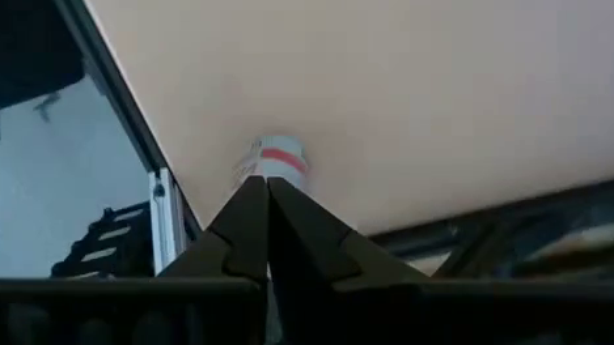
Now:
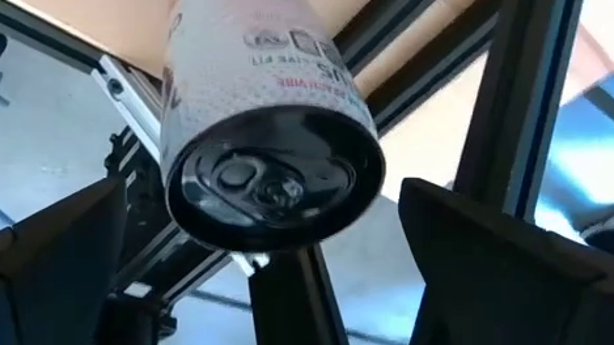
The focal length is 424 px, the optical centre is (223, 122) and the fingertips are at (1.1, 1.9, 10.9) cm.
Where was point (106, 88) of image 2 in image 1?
[153, 188]
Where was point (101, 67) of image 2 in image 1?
[159, 173]
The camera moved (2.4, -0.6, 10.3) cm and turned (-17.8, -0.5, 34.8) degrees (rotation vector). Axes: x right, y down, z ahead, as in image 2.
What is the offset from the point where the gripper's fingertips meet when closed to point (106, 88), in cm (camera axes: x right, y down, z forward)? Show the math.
Match in image 1: (153, 188)
Lens distortion: small
Without the rotation = (153, 188) rotated by (17.8, 0.5, -34.8) degrees = (168, 90)
Parallax in x = 168 − 106 = 62 px
Pixels from centre = 168 − 223 = -55 px
Depth = (focal length × move right − pixels from centre × move ahead) ÷ parallax = (424 × 2.4 − (-55) × 10.3) ÷ 62 = (1017.6 − (-566.5)) ÷ 62 = 1584.1 ÷ 62 = 25.5 cm
Right of the camera = (x − centre x) × depth ÷ focal length = (106 − 223) × 25.5 ÷ 424 = -7.0 cm
Down from the camera = (y − centre y) × depth ÷ focal length = (88 − 122) × 25.5 ÷ 424 = -2.0 cm
Offset = (right, down, depth) − fingertips = (-7.0, -2.0, 25.5) − (1.1, 1.9, 10.9) = (-8.1, -3.9, 14.6) cm
Between the fingers? no
